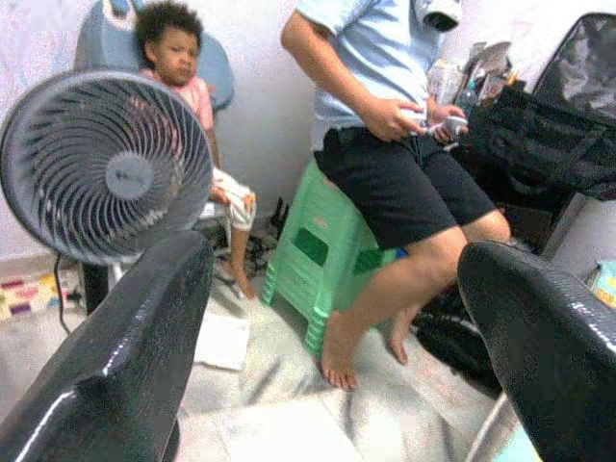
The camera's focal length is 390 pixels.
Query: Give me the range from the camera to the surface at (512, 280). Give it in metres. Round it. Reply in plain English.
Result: The distance between the lens and the surface at (512, 280) is 0.08 metres.
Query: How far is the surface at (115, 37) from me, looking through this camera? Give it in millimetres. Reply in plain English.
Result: In camera coordinates, the surface at (115, 37) has a depth of 1081 millimetres.
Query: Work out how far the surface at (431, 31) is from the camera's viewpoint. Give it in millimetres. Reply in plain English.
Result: Seen from the camera, the surface at (431, 31) lies at a depth of 1075 millimetres.
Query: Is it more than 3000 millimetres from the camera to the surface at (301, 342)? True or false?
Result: false
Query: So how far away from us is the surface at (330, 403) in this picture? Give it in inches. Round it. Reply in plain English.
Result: Relative to the camera, the surface at (330, 403) sits at a depth of 43 inches.
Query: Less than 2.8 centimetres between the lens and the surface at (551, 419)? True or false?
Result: false
